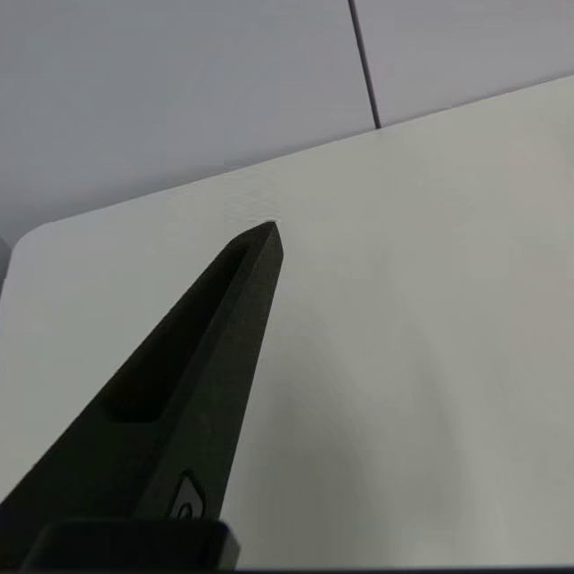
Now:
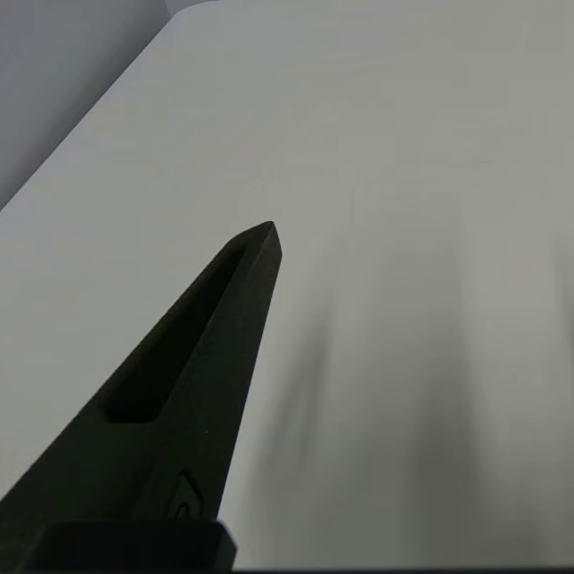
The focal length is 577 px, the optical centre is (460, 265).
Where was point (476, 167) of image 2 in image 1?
[367, 429]
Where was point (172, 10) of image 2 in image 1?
[10, 239]
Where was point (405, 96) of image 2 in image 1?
[284, 344]
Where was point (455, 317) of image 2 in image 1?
out of view
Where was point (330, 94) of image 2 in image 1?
hidden
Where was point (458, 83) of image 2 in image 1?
[328, 317]
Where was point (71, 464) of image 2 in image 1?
on the gripper
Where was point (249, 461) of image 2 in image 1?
out of view
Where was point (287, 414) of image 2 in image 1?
out of view
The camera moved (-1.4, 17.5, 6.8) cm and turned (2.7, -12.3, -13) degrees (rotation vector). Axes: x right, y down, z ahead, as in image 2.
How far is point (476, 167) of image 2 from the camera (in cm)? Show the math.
Same point in image 1: (367, 429)
Lens distortion: small
Without the rotation = (367, 429) rotated by (-2.7, 12.3, 13) degrees = (453, 444)
Parallax in y = 444 − 167 = 277 px
Pixels from centre = 444 − 265 = 179 px
Depth = (focal length × move down − pixels from centre × move ahead) / parallax = (577 × 17.5 − 179 × 6.8) / 277 = (10097.5 − 1217.2) / 277 = 8880.3 / 277 = 32.1 cm
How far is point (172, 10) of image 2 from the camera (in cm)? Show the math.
Same point in image 1: (10, 239)
Lens distortion: too large to triangulate
Estimated depth ≈ 59.1 cm
